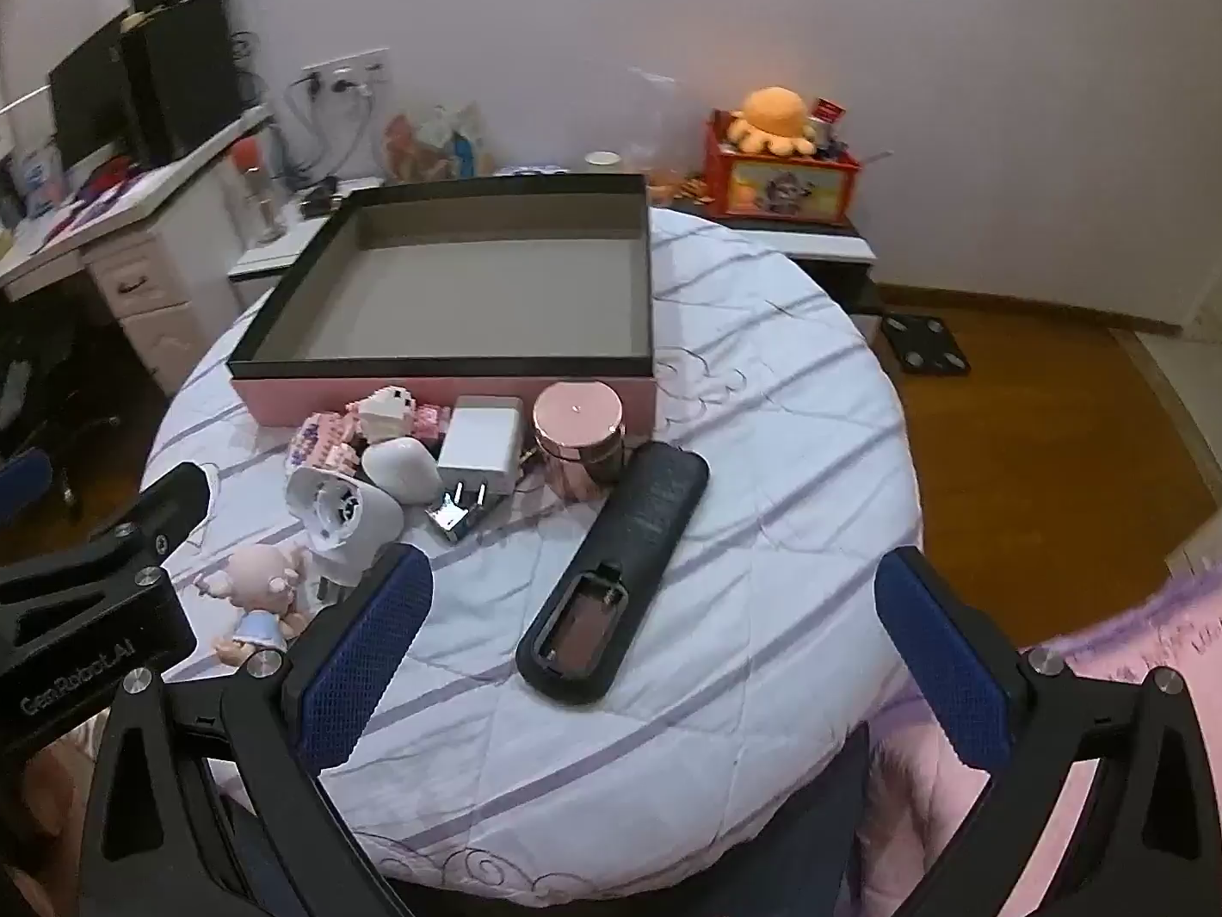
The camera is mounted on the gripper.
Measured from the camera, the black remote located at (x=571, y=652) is 20.6 cm away.
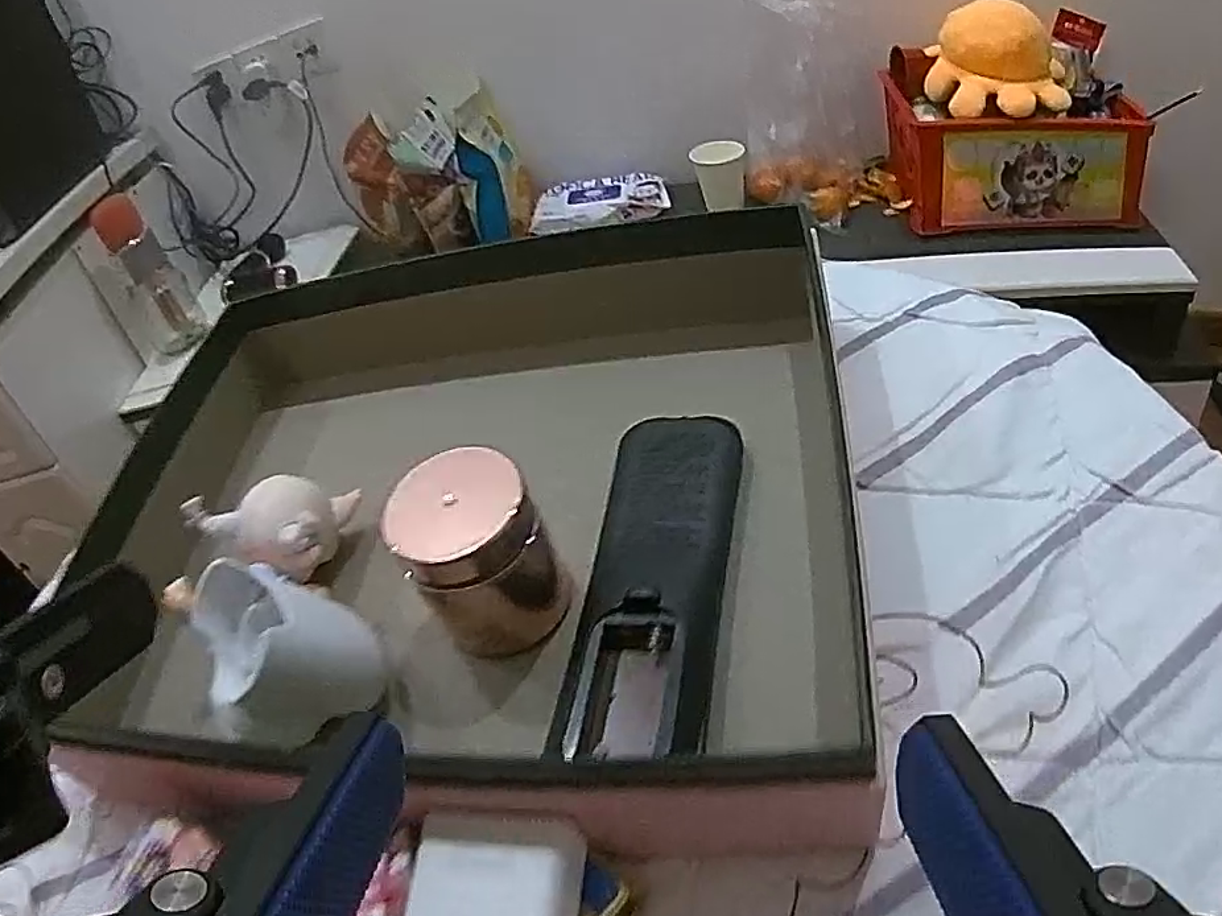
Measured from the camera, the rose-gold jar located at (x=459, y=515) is 21.7 cm away.
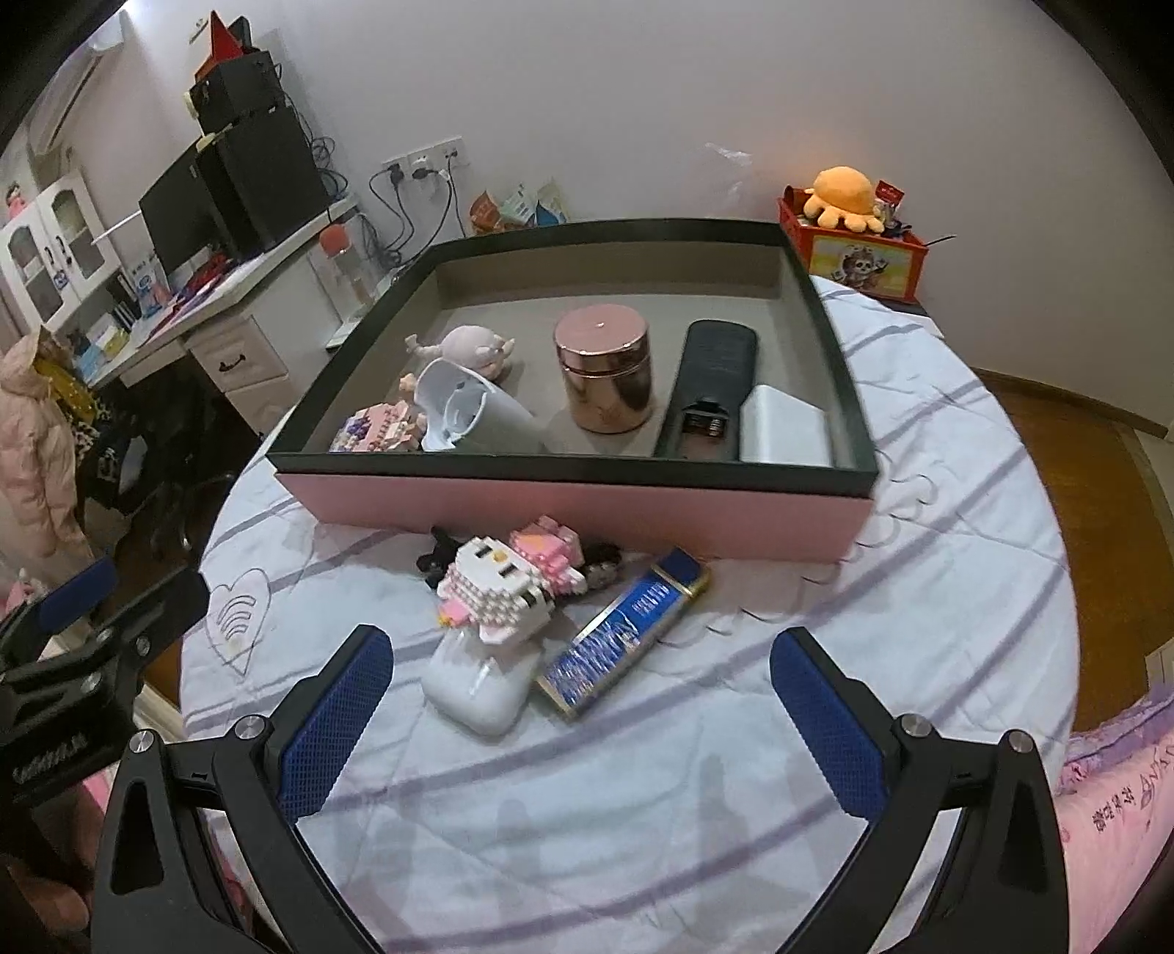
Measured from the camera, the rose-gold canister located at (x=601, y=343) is 18.5 cm away.
